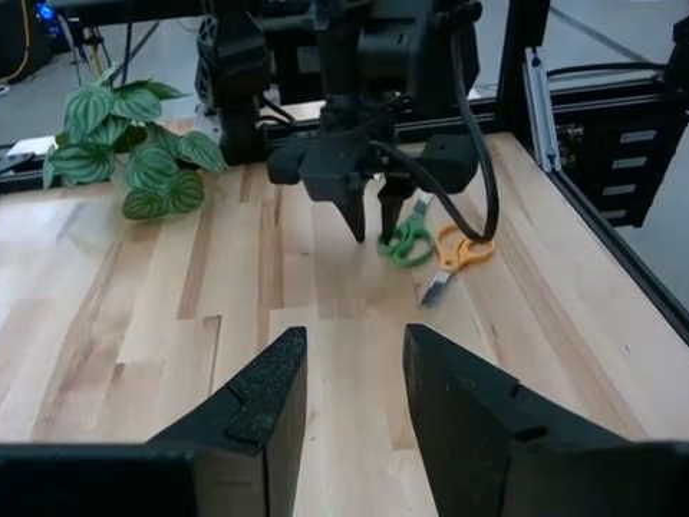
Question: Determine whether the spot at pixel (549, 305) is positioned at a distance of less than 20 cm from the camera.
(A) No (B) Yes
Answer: (A) No

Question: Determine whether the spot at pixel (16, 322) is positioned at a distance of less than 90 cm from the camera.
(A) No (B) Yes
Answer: (B) Yes

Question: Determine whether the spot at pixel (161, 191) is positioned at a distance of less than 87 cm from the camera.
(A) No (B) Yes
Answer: (B) Yes

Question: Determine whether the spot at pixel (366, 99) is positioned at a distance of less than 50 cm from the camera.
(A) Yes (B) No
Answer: (A) Yes

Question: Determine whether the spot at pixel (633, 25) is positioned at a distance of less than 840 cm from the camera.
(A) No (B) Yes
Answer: (B) Yes

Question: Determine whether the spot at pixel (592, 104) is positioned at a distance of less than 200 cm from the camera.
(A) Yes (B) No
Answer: (A) Yes

